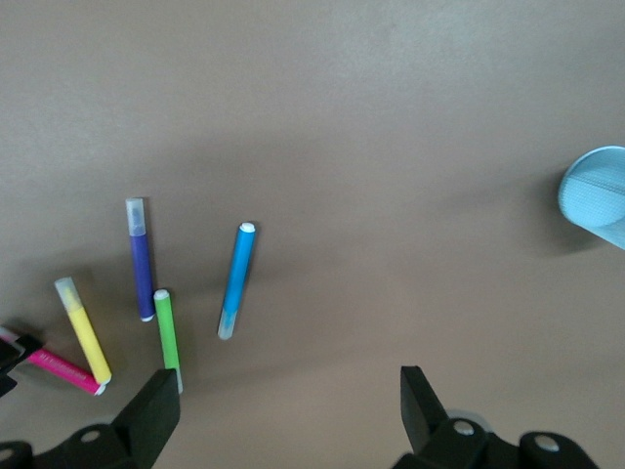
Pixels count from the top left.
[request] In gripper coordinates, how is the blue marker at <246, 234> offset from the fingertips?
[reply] 0.054 meters to the left, 0.036 meters up and 0.215 meters forward in the hand's frame.
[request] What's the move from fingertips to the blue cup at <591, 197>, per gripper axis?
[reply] 0.283 meters to the right, 0.073 meters up and 0.208 meters forward to reach the blue cup at <591, 197>.
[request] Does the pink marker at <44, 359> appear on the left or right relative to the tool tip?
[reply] My answer: left.
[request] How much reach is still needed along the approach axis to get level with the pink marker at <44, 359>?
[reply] Close to 0.245 meters.
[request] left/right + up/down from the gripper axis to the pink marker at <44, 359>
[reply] In the end effector's frame, pointing the fingers straight at the pink marker at <44, 359> calls for a shift of 0.288 meters to the left and 0.106 meters down.
